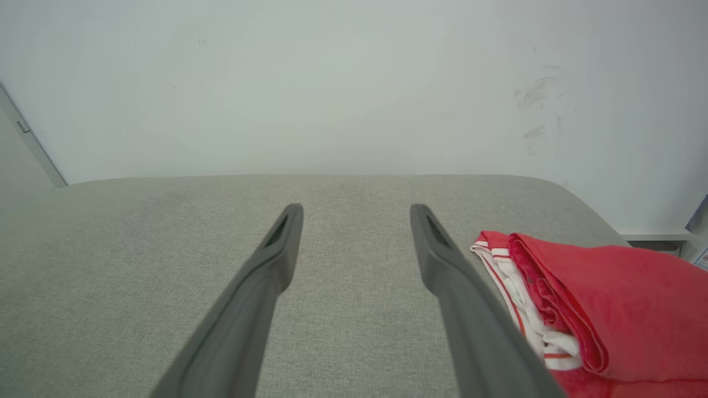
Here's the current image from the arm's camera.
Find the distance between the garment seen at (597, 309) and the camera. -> It's 21 cm away.
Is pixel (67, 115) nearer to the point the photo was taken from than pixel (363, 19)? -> No
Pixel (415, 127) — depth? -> The depth is 65 cm.
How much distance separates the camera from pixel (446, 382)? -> Around 21 cm.
